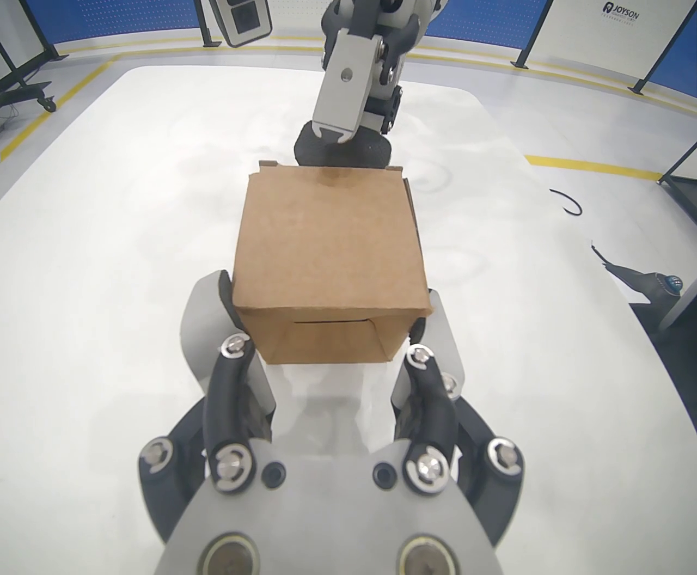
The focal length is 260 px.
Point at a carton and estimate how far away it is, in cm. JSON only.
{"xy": [326, 245], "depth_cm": 11.3}
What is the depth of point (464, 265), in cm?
22.4
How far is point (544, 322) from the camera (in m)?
0.199
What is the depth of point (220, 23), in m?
0.154
